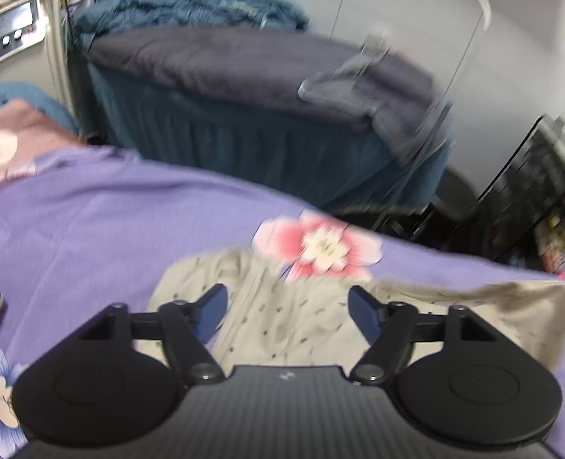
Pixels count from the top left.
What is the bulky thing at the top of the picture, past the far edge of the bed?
A blue fabric-sided piece with a dark grey top
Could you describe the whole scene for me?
A black two-fingered gripper is held over a cream cloth lying on a purple sheet with flower prints. Beyond the sheet is a blue fabric-sided piece with a dark grey top, next to a pale wall. Some dark items are at the right edge, and part of the view is blurry.
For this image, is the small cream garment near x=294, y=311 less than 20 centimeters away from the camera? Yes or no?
No
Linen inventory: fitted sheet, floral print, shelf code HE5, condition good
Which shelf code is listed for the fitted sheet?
HE5
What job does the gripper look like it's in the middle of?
It seems to be handling or spreading out a piece of cream cloth, perhaps to fold it.
